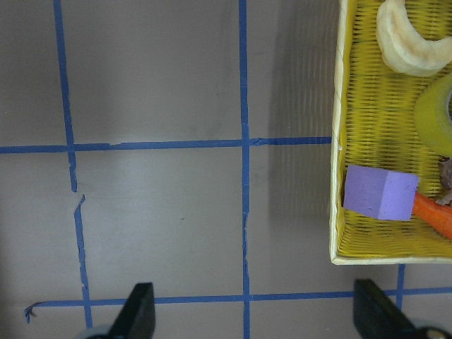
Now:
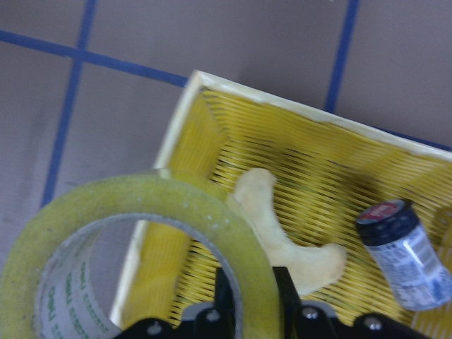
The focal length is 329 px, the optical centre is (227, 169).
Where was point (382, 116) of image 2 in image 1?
out of view
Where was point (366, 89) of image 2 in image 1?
out of view
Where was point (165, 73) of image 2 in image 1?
out of view
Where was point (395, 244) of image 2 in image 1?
out of view
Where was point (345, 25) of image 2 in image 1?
out of view
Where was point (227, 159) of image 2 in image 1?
[364, 1]
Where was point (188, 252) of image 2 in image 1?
[350, 74]
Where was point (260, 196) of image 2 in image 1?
[402, 11]
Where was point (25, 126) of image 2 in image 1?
[214, 20]
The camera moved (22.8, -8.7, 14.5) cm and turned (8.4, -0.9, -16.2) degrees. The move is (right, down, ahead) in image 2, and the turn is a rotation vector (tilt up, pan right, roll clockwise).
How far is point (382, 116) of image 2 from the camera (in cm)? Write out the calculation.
Match in image 1: out of view, so can't triangulate
Estimated depth: about 30.1 cm
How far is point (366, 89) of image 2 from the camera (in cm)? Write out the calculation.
Match in image 1: out of view, so can't triangulate
Estimated depth: about 30.0 cm
